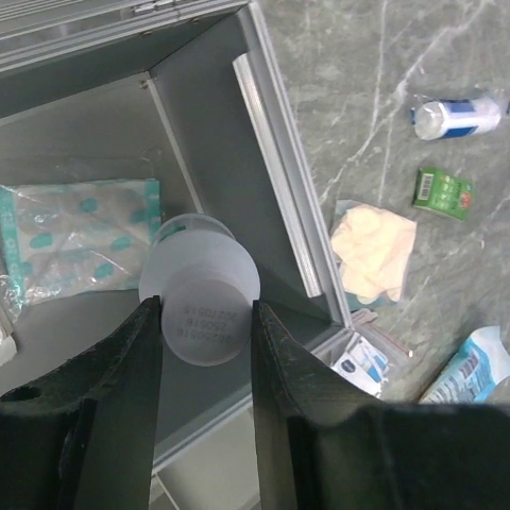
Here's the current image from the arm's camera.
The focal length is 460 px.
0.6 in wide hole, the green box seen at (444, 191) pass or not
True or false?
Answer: false
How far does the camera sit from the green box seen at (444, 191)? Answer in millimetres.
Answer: 392 mm
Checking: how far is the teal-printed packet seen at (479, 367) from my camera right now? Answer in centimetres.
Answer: 44.8 cm
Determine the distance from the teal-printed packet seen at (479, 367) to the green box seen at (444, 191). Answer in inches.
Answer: 7.2 in
